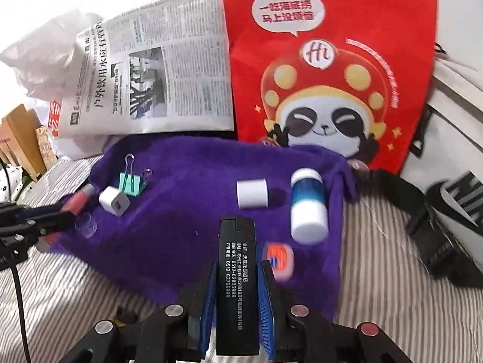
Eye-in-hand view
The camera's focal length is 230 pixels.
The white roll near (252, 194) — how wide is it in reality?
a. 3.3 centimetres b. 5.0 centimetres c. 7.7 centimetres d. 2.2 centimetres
a. 3.3 centimetres
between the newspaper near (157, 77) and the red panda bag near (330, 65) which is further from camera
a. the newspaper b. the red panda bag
a. the newspaper
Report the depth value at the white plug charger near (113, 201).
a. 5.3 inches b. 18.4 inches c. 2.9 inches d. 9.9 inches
d. 9.9 inches
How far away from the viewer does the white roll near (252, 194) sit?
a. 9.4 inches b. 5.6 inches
a. 9.4 inches
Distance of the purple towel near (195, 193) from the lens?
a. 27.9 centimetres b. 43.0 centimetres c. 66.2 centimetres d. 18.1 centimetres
a. 27.9 centimetres
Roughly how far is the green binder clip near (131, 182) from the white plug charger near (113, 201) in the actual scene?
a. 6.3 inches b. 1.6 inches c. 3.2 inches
b. 1.6 inches
